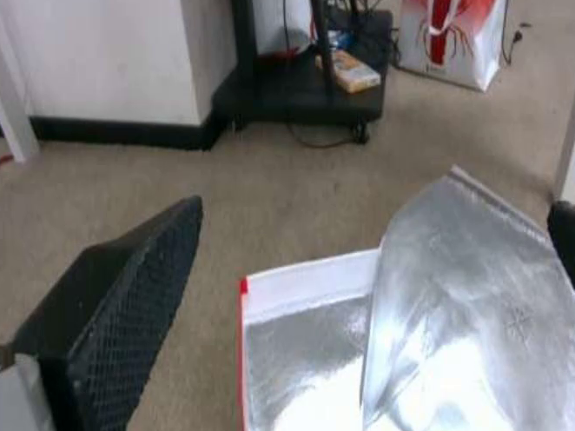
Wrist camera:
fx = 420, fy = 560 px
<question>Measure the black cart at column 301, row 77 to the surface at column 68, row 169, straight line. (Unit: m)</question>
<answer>0.580 m</answer>
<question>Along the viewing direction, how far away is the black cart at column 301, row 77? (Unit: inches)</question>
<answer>43.4 in</answer>
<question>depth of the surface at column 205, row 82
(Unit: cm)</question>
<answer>102.6 cm</answer>
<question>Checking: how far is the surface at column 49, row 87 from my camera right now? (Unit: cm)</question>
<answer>107.2 cm</answer>
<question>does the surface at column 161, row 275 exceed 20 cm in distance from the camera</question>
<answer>Nope</answer>
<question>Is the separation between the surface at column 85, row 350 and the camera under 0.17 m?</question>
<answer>Yep</answer>
